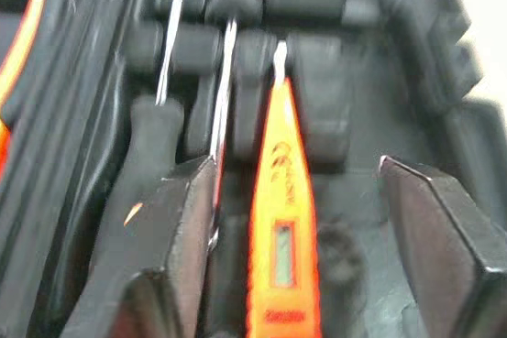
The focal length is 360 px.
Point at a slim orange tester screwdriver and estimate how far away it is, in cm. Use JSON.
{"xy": [284, 203], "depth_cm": 10.4}
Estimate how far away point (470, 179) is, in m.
0.12
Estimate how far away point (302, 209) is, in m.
0.10
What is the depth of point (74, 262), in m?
0.10
